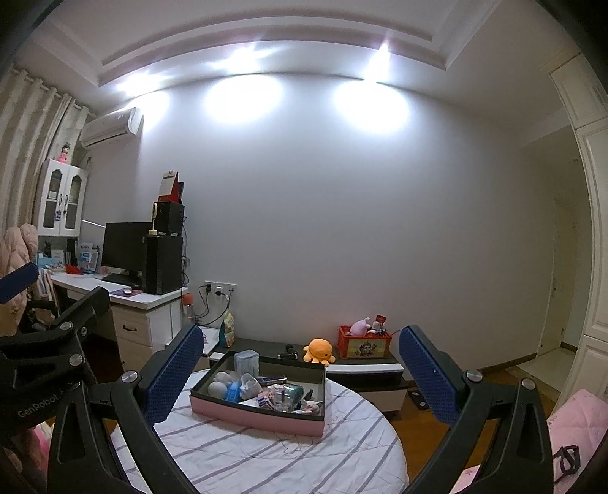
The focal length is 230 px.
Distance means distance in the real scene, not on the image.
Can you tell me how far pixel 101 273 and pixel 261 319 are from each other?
5.029 ft

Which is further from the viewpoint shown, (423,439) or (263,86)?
(263,86)

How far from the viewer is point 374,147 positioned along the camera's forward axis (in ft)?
5.13

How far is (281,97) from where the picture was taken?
5.107 ft

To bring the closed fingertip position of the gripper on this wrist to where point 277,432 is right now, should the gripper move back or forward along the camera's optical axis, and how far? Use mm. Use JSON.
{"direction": "forward", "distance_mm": 245}

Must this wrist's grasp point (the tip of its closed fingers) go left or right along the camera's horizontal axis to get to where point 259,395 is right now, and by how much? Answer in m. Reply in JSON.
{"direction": "left", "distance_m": 0.087}

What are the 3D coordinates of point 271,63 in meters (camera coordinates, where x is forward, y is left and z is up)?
(1.427, 0.228, 1.631)

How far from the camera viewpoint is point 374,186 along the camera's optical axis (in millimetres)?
1573

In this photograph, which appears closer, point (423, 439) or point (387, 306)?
point (423, 439)

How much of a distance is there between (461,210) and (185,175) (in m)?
2.24

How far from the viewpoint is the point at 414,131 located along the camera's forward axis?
1556 mm

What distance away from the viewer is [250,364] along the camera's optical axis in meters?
0.53

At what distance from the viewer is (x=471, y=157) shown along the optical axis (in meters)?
1.55

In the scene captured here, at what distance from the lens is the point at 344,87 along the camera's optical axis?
5.088 ft

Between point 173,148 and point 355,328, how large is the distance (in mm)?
1960

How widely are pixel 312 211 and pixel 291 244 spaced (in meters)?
0.27

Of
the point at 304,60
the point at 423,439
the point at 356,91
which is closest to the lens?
the point at 423,439

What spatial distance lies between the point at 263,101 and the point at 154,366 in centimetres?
199.8

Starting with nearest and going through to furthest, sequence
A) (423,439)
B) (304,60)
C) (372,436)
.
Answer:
(372,436), (423,439), (304,60)

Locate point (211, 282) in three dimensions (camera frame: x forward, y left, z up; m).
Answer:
(1.586, 0.624, -0.164)

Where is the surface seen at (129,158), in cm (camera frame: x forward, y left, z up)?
(157.4, 156.1, 92.8)

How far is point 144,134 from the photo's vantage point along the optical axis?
1.57 metres

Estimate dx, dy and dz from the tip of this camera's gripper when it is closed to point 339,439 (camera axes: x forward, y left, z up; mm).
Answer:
(225, -78, -315)

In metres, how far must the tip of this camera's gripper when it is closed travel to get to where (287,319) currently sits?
1.52

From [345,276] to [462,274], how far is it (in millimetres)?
1018

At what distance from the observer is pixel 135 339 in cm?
105.1
